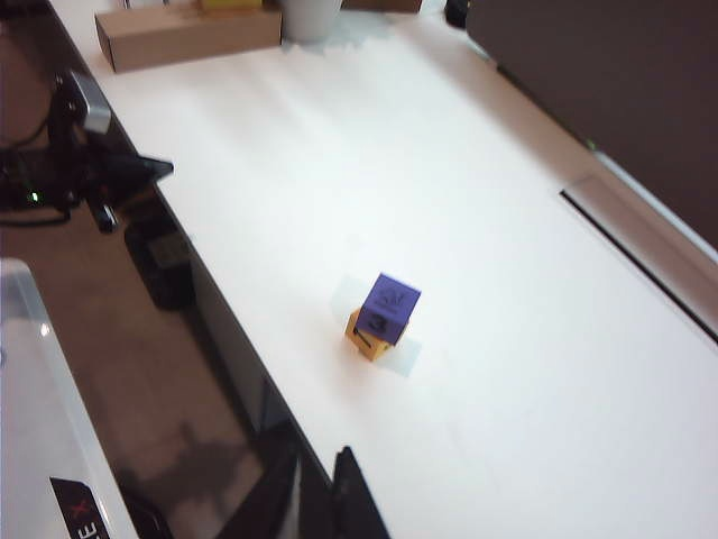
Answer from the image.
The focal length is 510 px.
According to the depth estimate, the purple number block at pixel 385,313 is 53.2 centimeters from the camera.
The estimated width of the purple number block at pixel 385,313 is 4.7 centimeters.
